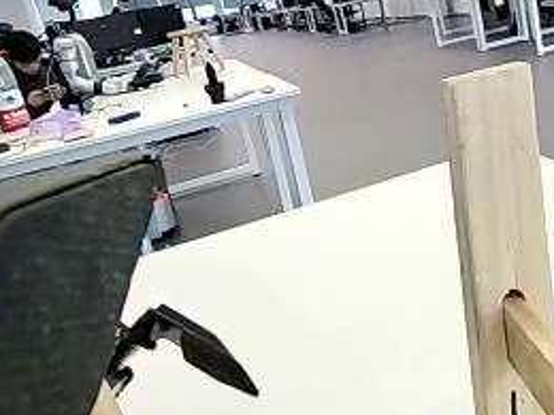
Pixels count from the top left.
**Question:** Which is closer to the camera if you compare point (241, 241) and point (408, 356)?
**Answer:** point (408, 356)

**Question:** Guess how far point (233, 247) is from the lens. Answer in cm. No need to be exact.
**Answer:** 85

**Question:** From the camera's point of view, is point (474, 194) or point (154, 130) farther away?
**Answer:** point (154, 130)

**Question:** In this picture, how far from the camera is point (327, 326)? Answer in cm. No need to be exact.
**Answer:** 59

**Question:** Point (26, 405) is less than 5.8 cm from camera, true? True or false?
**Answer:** false

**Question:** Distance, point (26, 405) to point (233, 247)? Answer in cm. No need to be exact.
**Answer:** 78

